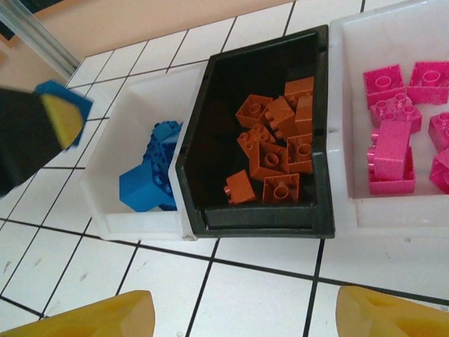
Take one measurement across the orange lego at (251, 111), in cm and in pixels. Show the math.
Actual size: about 3.7 cm
Opposite edges: (245, 127), (258, 96)
Size in pixels = sqrt((258 - 245)^2 + (127 - 96)^2) = 34 px
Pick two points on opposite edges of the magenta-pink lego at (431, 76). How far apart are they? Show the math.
Actual size: about 3.8 cm
Opposite edges: (430, 103), (432, 61)
Size in pixels = sqrt((432 - 430)^2 + (103 - 61)^2) = 42 px
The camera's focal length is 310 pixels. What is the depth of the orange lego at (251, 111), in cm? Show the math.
Depth = focal length * actual size / size in pixels = 310 * 3.7 / 34 = 33.7 cm
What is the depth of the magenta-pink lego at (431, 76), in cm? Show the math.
Depth = focal length * actual size / size in pixels = 310 * 3.8 / 42 = 28.0 cm
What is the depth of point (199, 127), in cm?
27.6
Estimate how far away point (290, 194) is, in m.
0.264
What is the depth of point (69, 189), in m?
0.459
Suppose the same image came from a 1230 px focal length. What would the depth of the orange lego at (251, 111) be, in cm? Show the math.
Depth = focal length * actual size / size in pixels = 1230 * 3.7 / 34 = 133.9 cm
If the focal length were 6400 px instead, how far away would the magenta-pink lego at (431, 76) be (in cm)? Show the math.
Depth = focal length * actual size / size in pixels = 6400 * 3.8 / 42 = 579.0 cm
